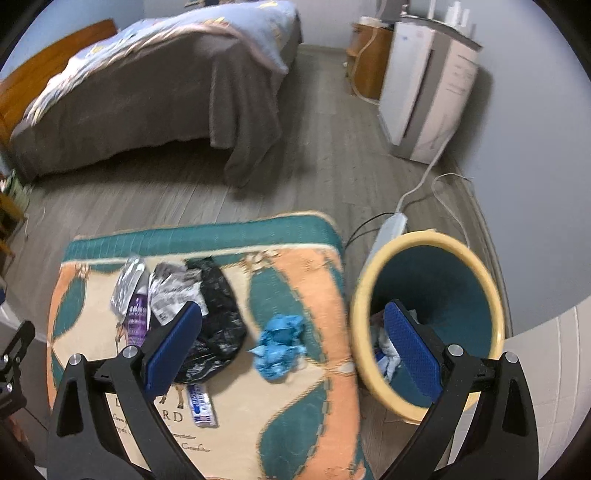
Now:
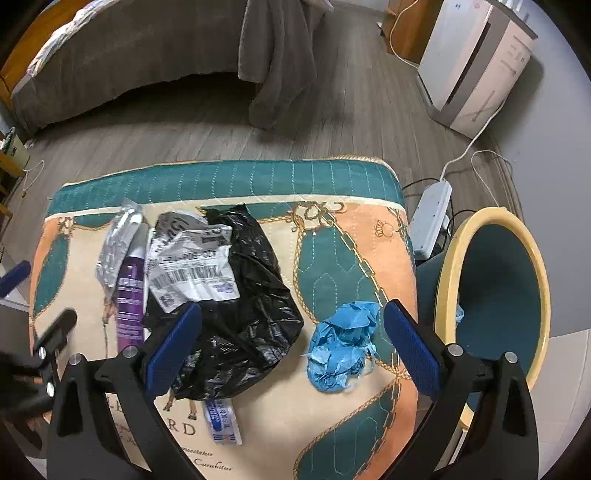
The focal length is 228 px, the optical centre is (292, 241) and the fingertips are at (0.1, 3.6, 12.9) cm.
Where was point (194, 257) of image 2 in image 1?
[180, 290]
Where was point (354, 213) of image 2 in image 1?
[288, 256]
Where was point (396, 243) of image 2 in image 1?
[321, 274]
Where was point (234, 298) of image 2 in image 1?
[205, 314]
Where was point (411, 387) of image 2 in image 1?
[343, 381]
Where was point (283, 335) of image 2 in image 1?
[234, 337]
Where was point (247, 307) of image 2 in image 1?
[214, 321]
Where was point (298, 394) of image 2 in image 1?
[252, 384]
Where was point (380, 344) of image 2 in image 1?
[310, 346]
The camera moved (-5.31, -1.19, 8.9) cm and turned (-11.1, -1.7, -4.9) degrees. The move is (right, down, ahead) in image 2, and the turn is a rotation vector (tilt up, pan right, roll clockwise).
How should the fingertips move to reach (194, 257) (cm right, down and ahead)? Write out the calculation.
Same point in image 1: (180, 290)
Lens distortion: too large to triangulate
Depth ≈ 14.3 cm
Right of the camera ≈ -6.6 cm
Down from the camera ≈ 1.1 cm
Offset = (right, down, depth) - fingertips = (-6.6, 1.1, 14.3) - (0.1, 3.6, 12.9) = (-6.7, -2.5, 1.4) cm
Would closing now pinch that exact spot? no
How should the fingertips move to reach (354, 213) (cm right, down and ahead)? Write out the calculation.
Same point in image 1: (288, 256)
Lens distortion: small
Without the rotation = (288, 256) rotated by (11.1, 1.7, 4.9) degrees = (295, 212)
Shift in x = 295 - 354 = -59 px
Pixels from centre = 295 - 292 = 3 px
Depth = (focal length × move right - pixels from centre × move ahead) / shift = (228 × (-5.31) - 3 × 8.9) / (-59) = (-1210.68 - 26.7) / (-59) = -1237.38 / (-59) = 21.0 cm
Right of the camera ≈ 5.9 cm
Down from the camera ≈ -2.6 cm
Offset = (right, down, depth) - fingertips = (5.9, -2.6, 21.0) - (0.1, 3.6, 12.9) = (5.8, -6.2, 8.1) cm
Would closing now pinch that exact spot? no
